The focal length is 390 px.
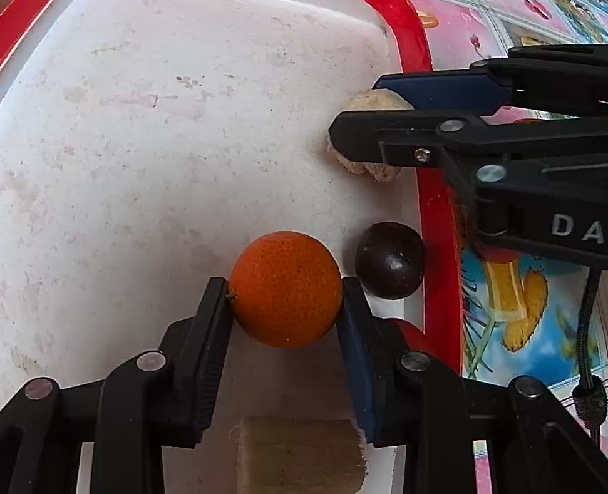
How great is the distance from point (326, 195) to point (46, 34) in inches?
6.53

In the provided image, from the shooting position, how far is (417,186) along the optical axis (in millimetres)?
164

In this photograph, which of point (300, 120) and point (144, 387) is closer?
point (144, 387)

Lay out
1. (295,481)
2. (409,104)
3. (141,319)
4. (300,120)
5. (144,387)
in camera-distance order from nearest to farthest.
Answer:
(144,387) < (295,481) < (141,319) < (409,104) < (300,120)

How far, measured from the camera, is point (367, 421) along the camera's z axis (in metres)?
0.077

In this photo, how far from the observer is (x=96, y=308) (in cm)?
11.6

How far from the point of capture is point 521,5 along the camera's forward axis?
285mm

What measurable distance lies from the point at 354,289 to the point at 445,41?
0.204 meters

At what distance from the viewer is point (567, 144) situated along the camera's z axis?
7.7cm

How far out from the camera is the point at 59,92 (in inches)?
5.36

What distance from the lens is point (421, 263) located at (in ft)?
0.441

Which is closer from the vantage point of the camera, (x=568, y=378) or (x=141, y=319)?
(x=141, y=319)

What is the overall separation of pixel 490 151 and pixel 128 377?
0.327 feet

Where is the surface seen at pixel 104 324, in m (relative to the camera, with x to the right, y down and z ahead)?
(-0.065, 0.028, 0.115)

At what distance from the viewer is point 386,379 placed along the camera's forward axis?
80 millimetres

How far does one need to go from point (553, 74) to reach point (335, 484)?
0.509 feet

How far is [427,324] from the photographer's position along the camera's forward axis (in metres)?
0.136

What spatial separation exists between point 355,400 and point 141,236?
9.1 centimetres

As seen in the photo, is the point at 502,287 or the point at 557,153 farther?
the point at 502,287

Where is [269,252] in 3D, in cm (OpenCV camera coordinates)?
(-1.0, 0.2, 10.8)

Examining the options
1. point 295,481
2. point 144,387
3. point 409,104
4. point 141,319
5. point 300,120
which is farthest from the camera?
point 300,120

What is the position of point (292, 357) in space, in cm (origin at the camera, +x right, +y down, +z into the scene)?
(-0.4, 3.8, 12.8)

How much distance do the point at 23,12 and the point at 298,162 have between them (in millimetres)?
153
